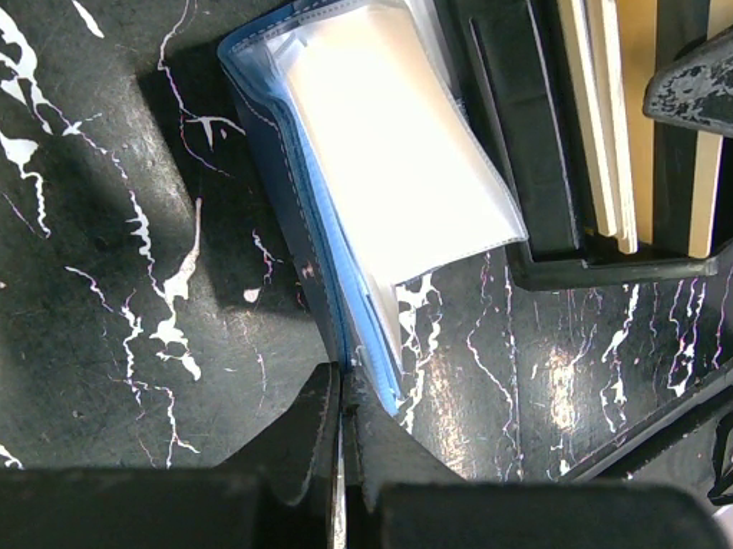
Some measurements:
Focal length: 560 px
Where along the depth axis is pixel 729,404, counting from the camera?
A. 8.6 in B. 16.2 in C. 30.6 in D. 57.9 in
B.

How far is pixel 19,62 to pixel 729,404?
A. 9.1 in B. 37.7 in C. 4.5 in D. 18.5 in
D.

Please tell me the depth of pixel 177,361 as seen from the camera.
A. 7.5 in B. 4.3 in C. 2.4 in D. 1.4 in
A.

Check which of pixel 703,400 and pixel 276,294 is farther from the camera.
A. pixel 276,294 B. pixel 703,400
B.

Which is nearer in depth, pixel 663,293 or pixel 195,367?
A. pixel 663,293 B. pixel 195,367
B.

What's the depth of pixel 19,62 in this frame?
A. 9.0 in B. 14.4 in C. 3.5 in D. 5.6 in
D.

